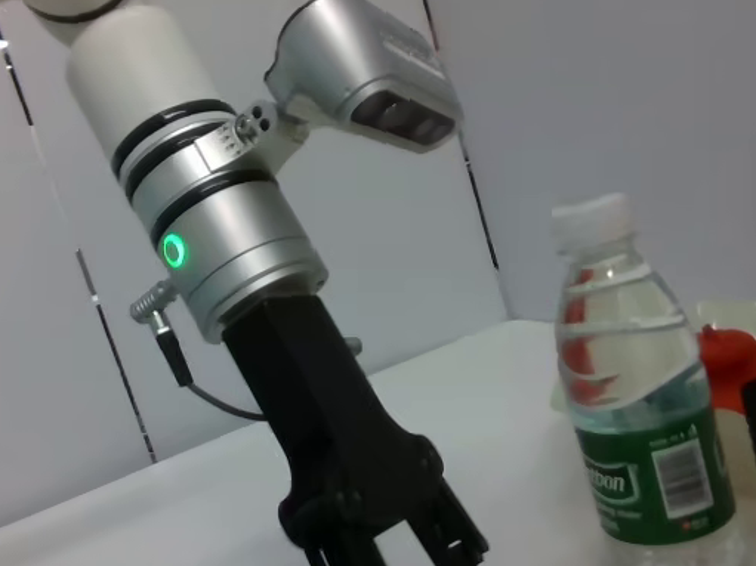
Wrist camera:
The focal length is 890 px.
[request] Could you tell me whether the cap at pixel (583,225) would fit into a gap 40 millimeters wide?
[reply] Yes.
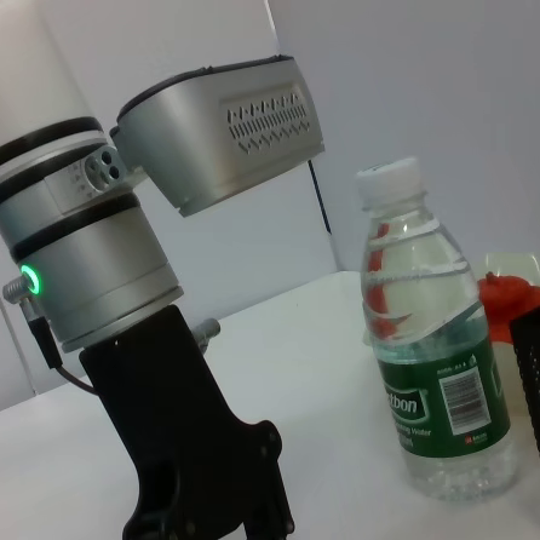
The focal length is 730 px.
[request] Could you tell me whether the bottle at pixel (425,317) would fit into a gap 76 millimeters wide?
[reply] Yes.
